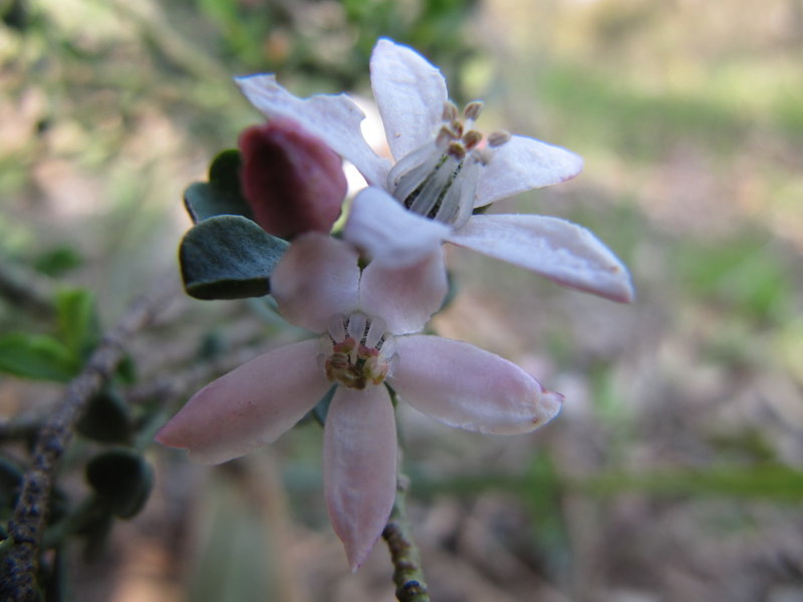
**From the viewpoint of this shot, is the pink flower @ (358, 377) under 2 cm away?**
no

**Please verify whether the lens is less than 9 cm from pixel (287, 124).**
yes

**Give me the depth of the flower @ (445, 178). Give it in centimeters.**
I'd say 4.5 cm.

**Range to the flower stamen @ (446, 168)? Give it in centimeters.**
4.6 cm from the camera.

**how far the pink flower @ (358, 377) from the flower stamen @ (446, 168)
Give it in centimeters.**
Best guess: 1.1 cm.

**How far is pixel (493, 421) from where the picture was taken? Give it in centimeters.**
Depth: 4.1 cm.

